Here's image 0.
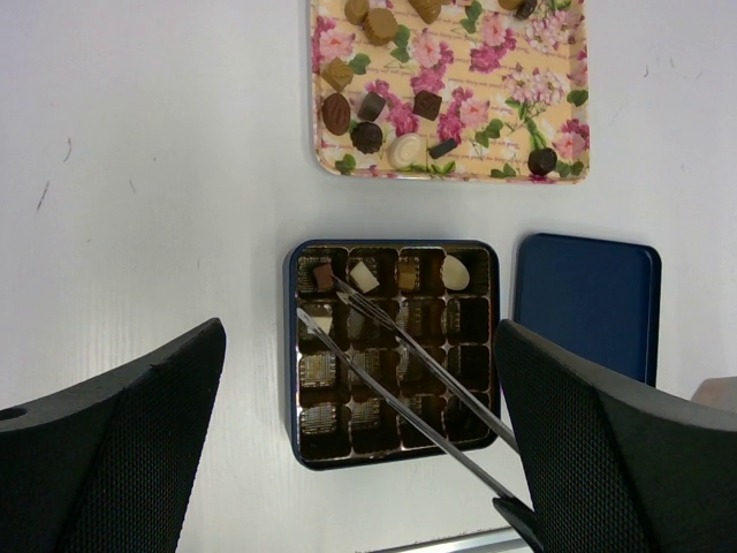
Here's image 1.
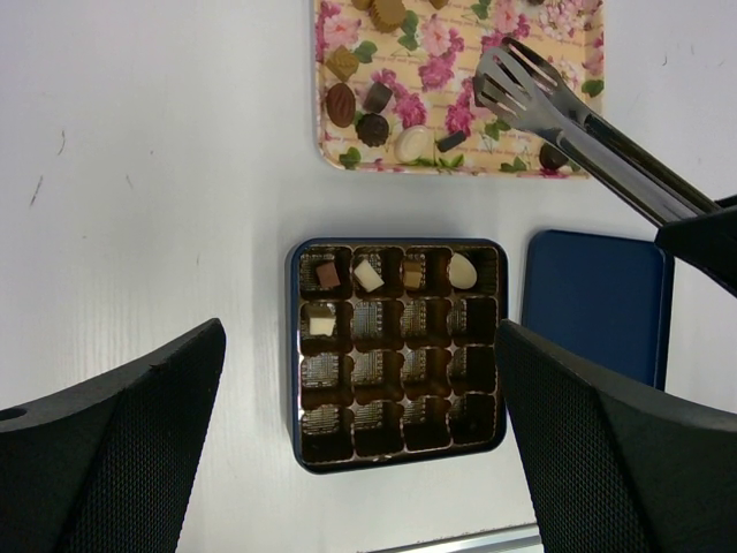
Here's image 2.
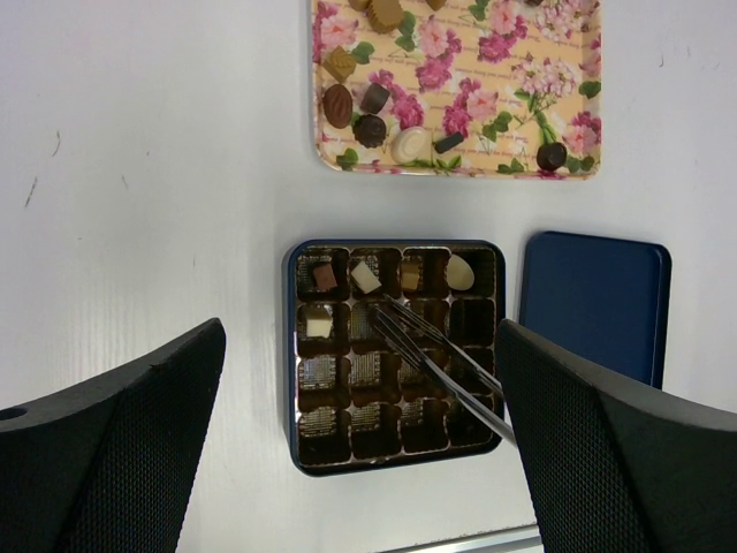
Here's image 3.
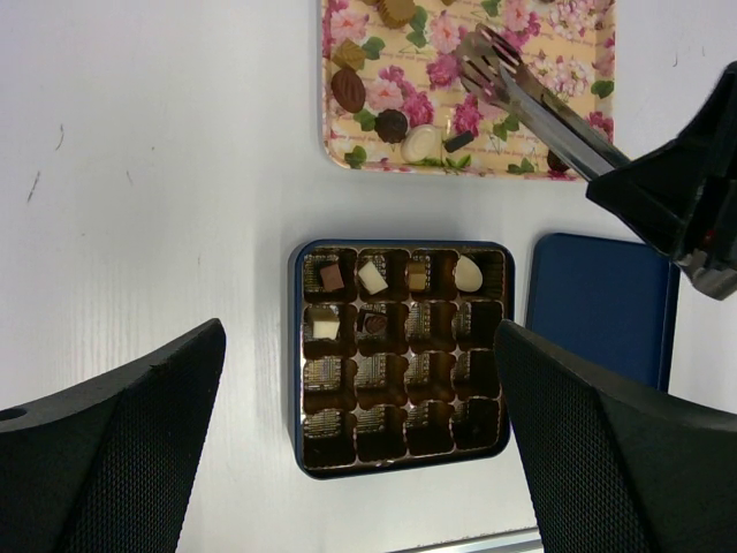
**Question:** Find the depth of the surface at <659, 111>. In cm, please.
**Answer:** 48.2 centimeters.

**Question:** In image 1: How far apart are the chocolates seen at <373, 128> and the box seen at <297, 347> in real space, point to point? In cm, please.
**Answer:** 20.0 centimeters.

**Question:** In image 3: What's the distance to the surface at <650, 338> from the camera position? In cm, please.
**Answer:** 49.4 centimeters.

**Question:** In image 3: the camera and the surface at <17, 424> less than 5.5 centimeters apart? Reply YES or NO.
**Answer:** NO.

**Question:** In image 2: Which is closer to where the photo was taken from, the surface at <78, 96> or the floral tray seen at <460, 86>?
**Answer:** The surface at <78, 96>.

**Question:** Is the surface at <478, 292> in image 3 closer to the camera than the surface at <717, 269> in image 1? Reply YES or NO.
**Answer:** NO.

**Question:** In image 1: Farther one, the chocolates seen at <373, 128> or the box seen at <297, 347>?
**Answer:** The chocolates.

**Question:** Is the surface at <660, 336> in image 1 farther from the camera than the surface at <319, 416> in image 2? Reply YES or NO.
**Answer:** YES.

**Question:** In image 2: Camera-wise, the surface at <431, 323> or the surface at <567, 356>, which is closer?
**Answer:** The surface at <567, 356>.

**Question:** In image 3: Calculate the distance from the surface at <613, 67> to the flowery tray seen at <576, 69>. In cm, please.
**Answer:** 3.5 centimeters.

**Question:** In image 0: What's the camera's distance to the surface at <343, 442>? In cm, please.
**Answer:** 37.9 centimeters.

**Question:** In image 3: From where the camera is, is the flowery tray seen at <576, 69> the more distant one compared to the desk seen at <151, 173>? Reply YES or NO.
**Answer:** YES.

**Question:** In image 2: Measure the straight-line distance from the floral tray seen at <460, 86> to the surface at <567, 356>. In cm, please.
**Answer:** 37.2 centimeters.

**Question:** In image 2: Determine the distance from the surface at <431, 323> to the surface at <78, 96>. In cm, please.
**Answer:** 33.6 centimeters.

